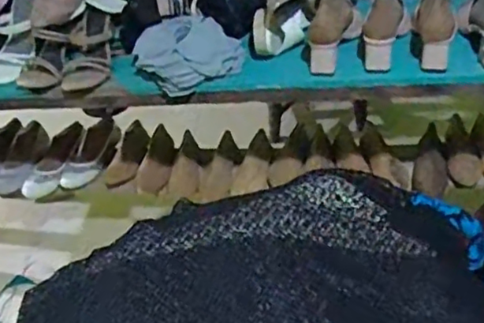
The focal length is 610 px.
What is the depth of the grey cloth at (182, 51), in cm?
116.1
